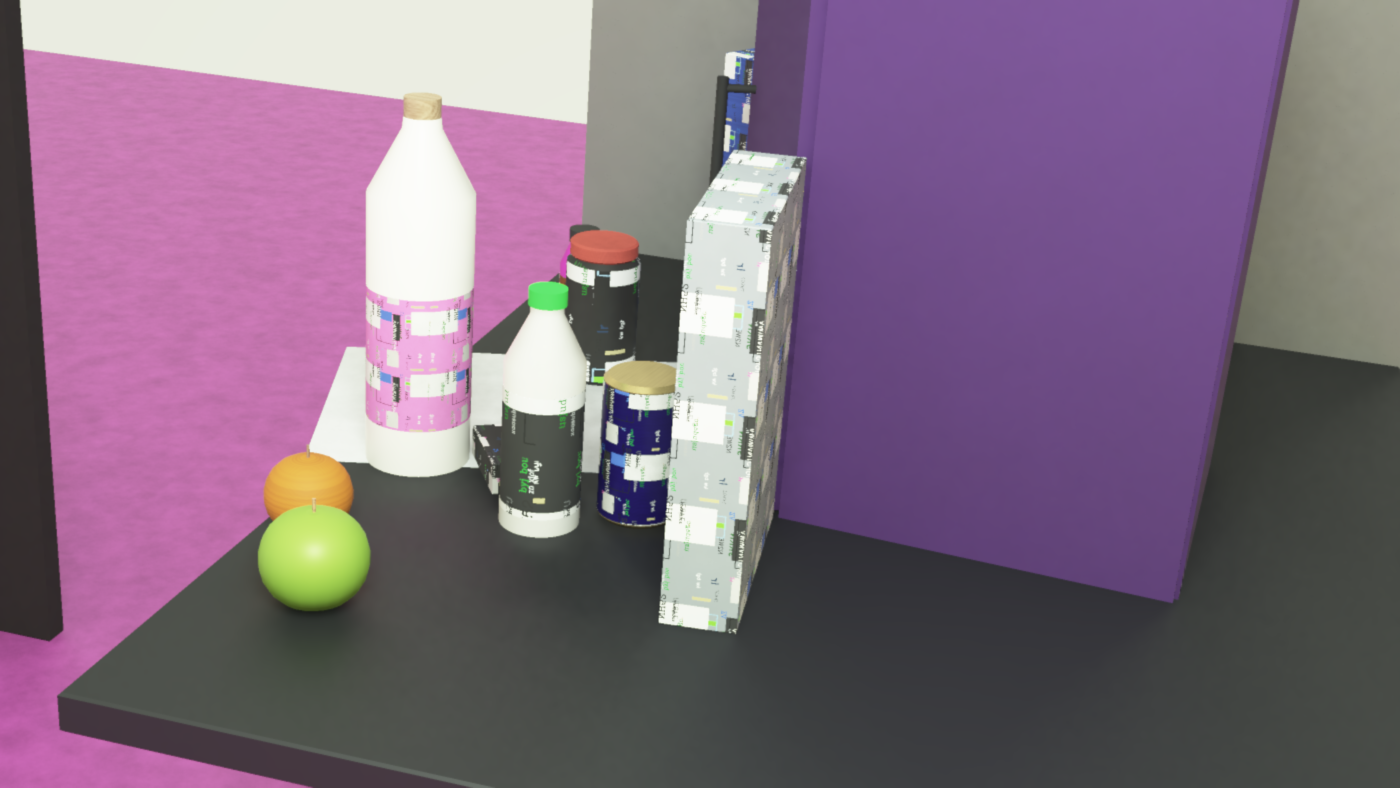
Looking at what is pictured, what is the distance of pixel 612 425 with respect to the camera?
140.4cm

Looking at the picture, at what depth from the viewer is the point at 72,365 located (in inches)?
153.61

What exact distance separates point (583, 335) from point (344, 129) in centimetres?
453.0

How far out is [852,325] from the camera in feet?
4.564

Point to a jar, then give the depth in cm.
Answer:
(603, 298), 167.3 cm

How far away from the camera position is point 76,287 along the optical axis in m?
4.369

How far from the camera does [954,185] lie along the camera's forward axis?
4.354 ft

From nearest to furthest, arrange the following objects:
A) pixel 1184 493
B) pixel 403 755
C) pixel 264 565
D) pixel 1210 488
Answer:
pixel 403 755 → pixel 264 565 → pixel 1184 493 → pixel 1210 488

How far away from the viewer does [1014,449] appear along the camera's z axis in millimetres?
1379

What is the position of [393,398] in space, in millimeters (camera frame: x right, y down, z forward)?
(-252, 4, 1469)

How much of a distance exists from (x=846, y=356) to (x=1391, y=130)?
0.787 meters

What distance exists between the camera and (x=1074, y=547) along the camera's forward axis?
1389 mm

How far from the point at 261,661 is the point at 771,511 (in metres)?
0.438

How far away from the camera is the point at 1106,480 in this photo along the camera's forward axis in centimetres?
136.2

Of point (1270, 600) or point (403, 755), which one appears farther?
point (1270, 600)

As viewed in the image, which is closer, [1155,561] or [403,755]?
[403,755]

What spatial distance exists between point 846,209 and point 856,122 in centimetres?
6.7

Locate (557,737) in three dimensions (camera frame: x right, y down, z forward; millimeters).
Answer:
(-91, 219, 1143)
